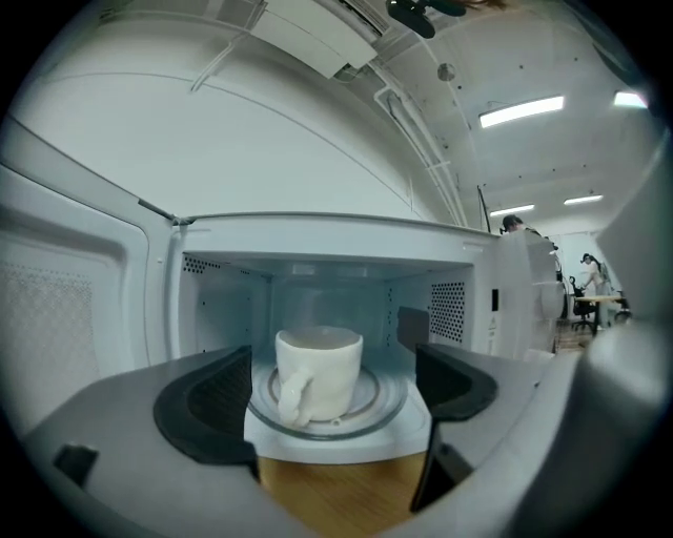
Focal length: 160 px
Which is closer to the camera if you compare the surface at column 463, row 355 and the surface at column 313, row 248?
The surface at column 463, row 355

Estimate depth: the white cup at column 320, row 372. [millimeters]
Approximately 128 millimetres

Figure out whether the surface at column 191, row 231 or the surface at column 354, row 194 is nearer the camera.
The surface at column 191, row 231

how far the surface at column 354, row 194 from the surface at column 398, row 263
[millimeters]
Approximately 1381 millimetres

